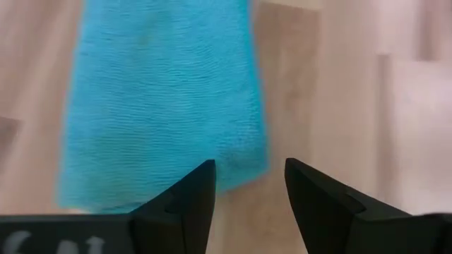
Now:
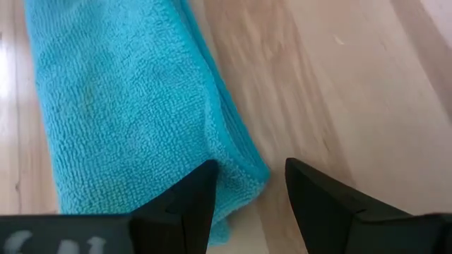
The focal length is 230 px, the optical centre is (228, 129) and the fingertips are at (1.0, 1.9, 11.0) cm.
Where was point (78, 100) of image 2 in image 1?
[131, 40]
